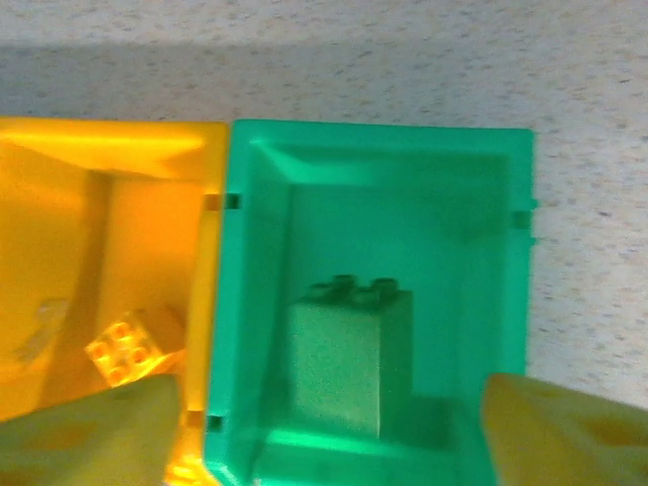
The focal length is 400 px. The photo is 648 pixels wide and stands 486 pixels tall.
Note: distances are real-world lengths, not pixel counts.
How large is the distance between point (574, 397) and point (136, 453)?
0.271ft

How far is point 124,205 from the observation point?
0.825 ft

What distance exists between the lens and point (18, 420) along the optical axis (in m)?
0.068

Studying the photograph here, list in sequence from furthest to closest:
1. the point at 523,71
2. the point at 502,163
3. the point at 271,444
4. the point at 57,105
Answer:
the point at 57,105, the point at 523,71, the point at 271,444, the point at 502,163

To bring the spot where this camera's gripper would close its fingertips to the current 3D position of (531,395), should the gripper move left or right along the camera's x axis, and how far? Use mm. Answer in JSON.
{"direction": "right", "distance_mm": 38}

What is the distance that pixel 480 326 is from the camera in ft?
0.562

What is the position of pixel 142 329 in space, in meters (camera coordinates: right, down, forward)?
(-0.095, 0.043, 0.205)

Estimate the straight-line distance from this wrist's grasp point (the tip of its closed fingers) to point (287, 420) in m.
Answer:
0.139

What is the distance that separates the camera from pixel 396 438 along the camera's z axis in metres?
0.217

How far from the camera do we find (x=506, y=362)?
0.144 metres

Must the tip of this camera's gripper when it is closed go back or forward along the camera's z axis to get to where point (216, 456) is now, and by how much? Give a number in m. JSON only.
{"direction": "forward", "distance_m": 0.062}

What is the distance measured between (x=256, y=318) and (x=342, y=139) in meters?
0.087

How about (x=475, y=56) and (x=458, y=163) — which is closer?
(x=458, y=163)

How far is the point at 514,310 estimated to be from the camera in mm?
145

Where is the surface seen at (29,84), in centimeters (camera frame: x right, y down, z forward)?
(-20.6, -11.3, 27.3)

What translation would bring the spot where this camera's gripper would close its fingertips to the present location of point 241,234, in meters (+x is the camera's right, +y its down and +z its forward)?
(-0.035, -0.040, 0.067)

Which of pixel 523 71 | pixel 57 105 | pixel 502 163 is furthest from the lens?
pixel 57 105

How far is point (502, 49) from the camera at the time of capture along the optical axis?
22.8 cm

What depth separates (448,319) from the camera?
0.219 meters

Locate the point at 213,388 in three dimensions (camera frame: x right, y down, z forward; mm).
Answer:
(-45, 56, 158)

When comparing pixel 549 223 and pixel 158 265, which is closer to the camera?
pixel 549 223

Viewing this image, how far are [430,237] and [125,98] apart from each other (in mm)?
218

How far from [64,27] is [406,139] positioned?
267 mm

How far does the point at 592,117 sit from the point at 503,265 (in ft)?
0.440

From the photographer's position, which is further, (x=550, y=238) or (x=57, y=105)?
(x=57, y=105)

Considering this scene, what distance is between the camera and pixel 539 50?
8.86 inches

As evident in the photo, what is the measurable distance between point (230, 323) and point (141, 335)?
0.075 meters
